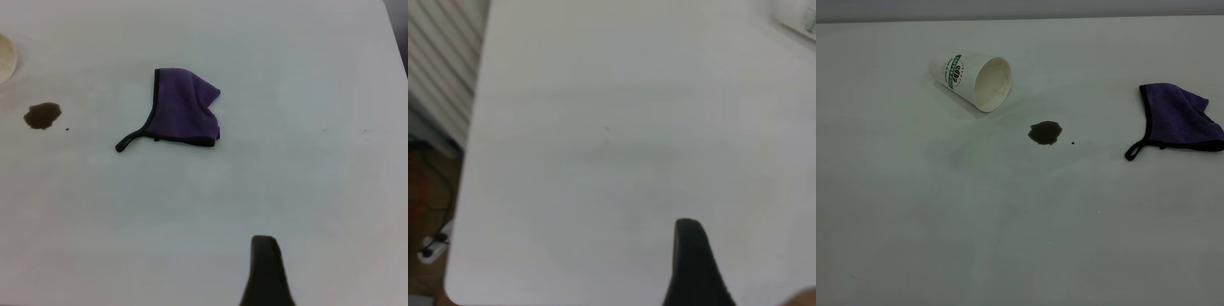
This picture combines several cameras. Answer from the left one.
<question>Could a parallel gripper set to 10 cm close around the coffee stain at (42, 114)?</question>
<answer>Yes.</answer>
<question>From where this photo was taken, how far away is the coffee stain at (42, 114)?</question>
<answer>Roughly 58.5 cm.</answer>
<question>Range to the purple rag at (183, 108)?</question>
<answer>Roughly 58.3 cm.</answer>
